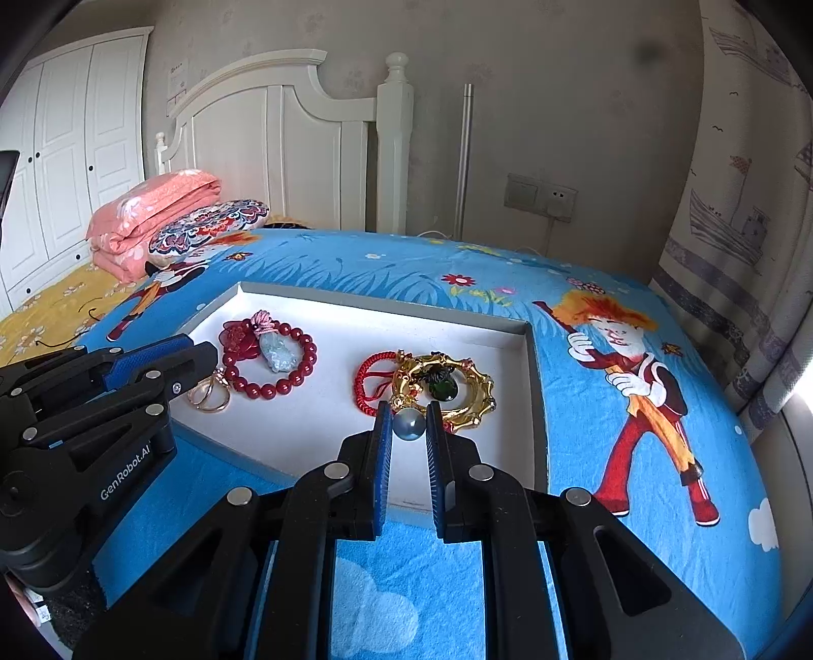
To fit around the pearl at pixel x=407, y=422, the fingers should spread 0.014 m.
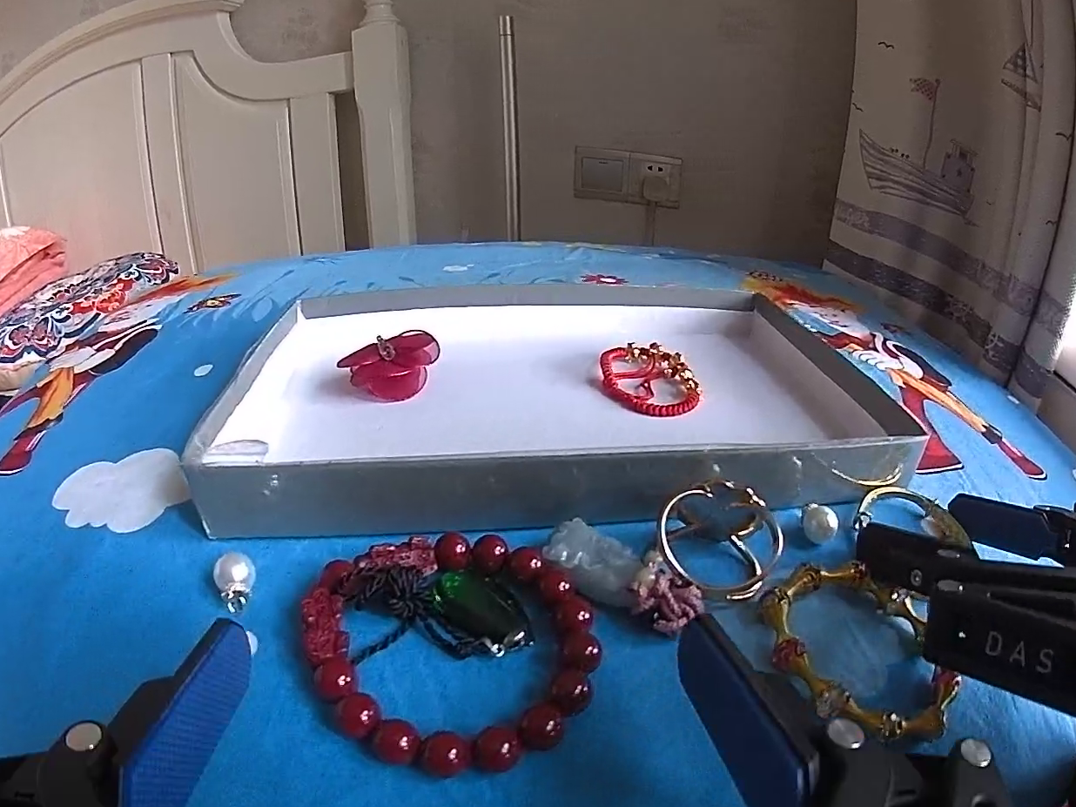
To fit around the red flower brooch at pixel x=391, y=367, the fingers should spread 0.042 m.
